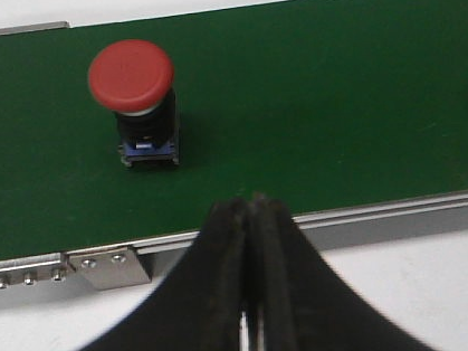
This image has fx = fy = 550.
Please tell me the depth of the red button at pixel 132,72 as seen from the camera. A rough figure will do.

0.25 m

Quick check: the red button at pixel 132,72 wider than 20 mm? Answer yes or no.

Yes

